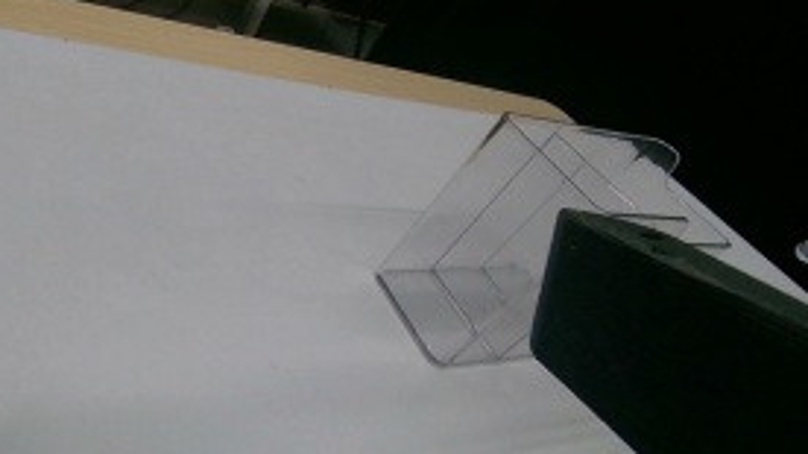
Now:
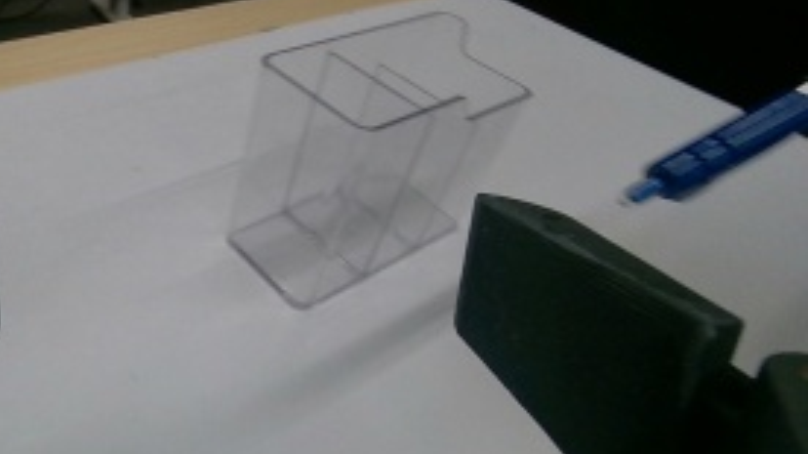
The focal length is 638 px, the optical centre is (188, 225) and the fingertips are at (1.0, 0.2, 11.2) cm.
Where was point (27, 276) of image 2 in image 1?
[184, 234]
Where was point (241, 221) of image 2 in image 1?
[392, 264]
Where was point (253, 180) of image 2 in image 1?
[420, 232]
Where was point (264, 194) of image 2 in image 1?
[422, 249]
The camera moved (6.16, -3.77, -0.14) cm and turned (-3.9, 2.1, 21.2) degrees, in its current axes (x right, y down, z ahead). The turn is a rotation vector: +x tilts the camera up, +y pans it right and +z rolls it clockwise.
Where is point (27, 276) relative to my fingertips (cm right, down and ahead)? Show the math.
Match in image 1: (184, 234)
Lens distortion: small
With the camera's turn undone = (184, 234) rotated by (3.9, -2.1, -21.2) degrees = (157, 197)
Disparity in x = 157 - 27 = 130 px
Pixels from centre = 157 - 188 = -31 px
Depth = (focal length * move right - pixels from centre * move ahead) / disparity = (638 * 6.16 - (-31) * (-0.14)) / 130 = (3930.08 - 4.34) / 130 = 3925.74 / 130 = 30.2 cm
Right of the camera = (x - centre x) * depth / focal length = (27 - 188) * 30.2 / 638 = -7.6 cm
Down from the camera = (y - centre y) * depth / focal length = (276 - 225) * 30.2 / 638 = 2.4 cm
Offset = (right, down, depth) - fingertips = (-7.6, 2.4, 30.2) - (1.0, 0.2, 11.2) = (-8.6, 2.2, 19.0) cm
If I closed now, would that point be between the fingertips? no
